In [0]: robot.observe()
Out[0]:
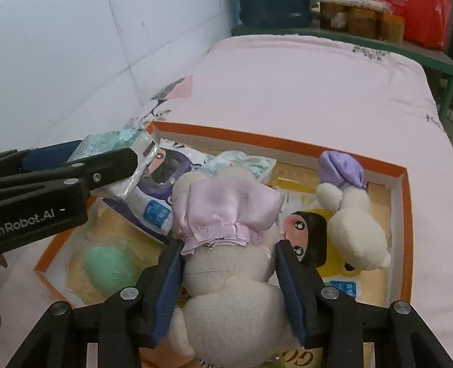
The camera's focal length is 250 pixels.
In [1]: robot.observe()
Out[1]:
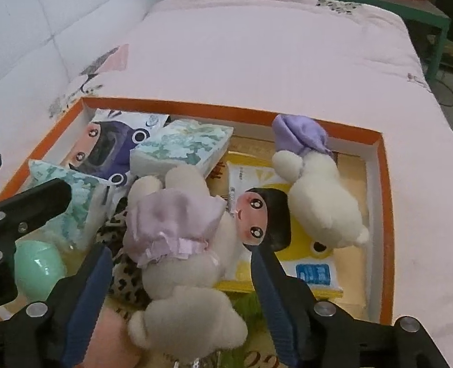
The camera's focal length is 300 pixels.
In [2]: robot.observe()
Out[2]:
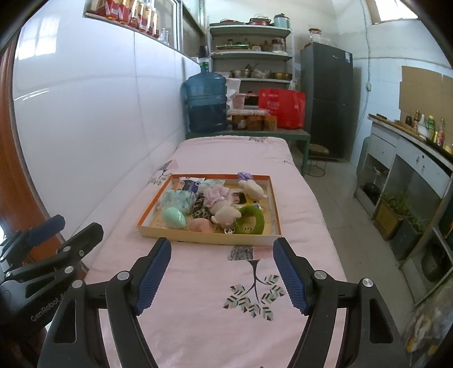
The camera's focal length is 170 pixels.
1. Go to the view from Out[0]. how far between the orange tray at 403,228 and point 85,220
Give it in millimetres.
about 226 millimetres
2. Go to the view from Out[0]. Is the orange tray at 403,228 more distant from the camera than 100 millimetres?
yes
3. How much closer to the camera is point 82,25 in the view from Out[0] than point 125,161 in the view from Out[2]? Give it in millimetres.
200 millimetres
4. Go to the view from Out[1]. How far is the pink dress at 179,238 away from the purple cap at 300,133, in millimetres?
about 101 millimetres
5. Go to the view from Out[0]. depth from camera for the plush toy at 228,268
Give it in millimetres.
about 98 millimetres
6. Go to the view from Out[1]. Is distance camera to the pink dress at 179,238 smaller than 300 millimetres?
yes
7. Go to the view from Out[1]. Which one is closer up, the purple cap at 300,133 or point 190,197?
point 190,197
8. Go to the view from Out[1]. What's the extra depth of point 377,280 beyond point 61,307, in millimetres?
about 96 millimetres
